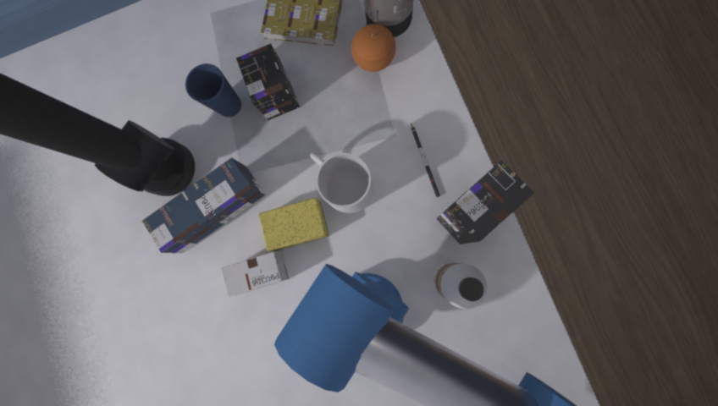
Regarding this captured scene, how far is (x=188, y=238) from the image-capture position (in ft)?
2.163

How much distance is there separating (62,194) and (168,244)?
289 mm

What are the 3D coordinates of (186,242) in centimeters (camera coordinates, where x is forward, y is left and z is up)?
(66.8, 29.8, -6.8)

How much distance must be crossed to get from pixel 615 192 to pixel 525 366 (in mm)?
1154

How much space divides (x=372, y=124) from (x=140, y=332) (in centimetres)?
56.2

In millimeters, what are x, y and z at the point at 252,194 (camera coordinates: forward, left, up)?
(662, 182, 15)

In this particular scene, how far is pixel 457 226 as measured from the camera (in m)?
0.562

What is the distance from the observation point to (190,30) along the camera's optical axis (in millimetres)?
766

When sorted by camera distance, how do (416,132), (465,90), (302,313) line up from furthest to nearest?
(465,90) → (416,132) → (302,313)

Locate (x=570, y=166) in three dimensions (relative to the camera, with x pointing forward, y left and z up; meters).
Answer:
(1.511, -0.827, 0.144)

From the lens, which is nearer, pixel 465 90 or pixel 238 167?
pixel 238 167

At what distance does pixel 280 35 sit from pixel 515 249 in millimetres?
578

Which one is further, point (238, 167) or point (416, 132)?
point (416, 132)

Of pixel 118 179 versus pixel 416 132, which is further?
pixel 416 132

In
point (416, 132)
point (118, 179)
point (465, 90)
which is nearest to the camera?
point (118, 179)

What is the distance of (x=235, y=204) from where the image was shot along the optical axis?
0.655m

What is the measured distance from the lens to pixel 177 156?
695 mm

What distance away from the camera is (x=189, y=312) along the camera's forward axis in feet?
2.265

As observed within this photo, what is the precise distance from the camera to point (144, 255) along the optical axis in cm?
71.2

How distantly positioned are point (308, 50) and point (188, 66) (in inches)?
9.44

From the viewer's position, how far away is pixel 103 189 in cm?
73.7

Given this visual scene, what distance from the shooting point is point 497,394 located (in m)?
0.454

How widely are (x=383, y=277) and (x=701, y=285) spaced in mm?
1431
